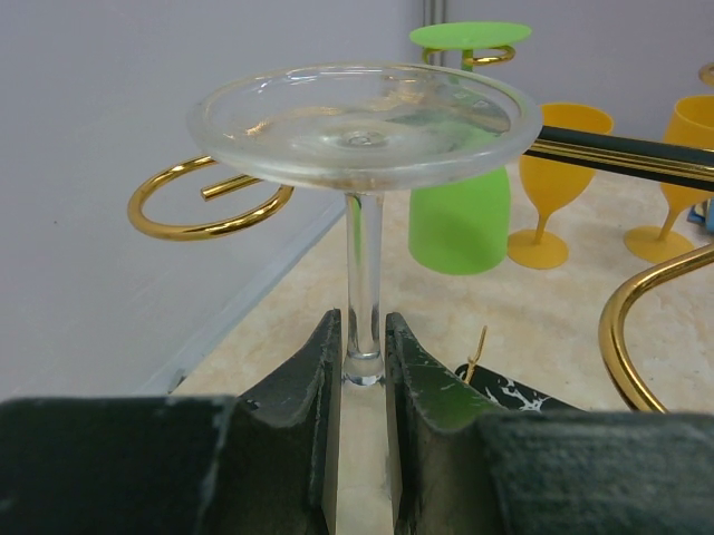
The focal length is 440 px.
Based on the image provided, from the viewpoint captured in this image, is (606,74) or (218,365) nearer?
(218,365)

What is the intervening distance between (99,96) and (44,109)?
0.134 feet

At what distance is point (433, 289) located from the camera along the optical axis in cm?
50.1

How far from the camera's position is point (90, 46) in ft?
1.01

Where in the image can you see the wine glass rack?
[208,207]

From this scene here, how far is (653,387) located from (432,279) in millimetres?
239

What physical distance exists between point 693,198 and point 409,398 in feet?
1.71

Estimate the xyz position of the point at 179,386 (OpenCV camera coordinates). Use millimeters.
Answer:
(-185, 119, 437)

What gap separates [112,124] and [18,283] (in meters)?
0.14

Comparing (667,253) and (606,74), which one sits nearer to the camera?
(667,253)

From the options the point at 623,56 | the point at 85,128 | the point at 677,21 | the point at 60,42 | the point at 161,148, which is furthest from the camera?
the point at 623,56

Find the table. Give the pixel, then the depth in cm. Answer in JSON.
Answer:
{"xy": [558, 323], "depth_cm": 45.0}

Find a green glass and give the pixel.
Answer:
(459,217)

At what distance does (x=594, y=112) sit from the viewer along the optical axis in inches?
17.50

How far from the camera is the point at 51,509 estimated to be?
0.03 metres

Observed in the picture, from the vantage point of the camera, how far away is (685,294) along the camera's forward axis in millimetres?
464

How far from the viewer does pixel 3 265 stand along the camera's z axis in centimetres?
30.2

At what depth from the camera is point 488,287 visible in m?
0.50

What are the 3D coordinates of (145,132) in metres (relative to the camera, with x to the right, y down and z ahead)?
(-0.183, -0.115, 0.364)

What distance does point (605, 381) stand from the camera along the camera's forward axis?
0.40 m
